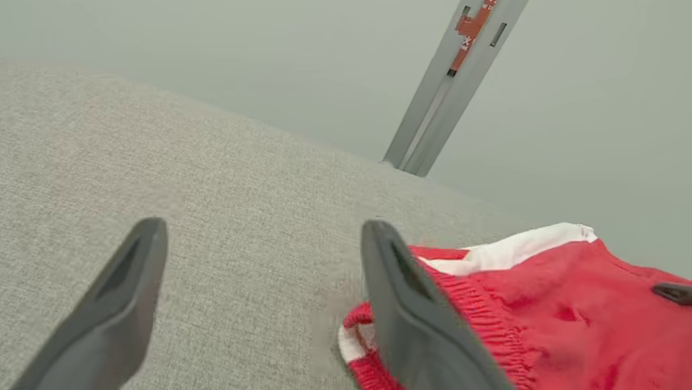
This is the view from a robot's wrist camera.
Along the camera's viewing axis, the spot at pixel column 201, row 368 is 216 mm out.
From the lens, the spot at pixel column 416, row 42 is about 753 mm away.
The spot at pixel column 260, row 158 is at a depth of 402 mm.
In this image, the depth of the spot at pixel column 155, row 157 is roughly 340 mm.
Comparing how far the spot at pixel column 390, row 56 and the spot at pixel column 45, row 104 are from the camera, the farther is the spot at pixel column 390, row 56.
In this image, the depth of the spot at pixel column 582, row 171 is roughly 856 mm.
The segment joining the spot at pixel column 201, row 368 and the spot at pixel column 260, row 158 has a length of 217 mm.
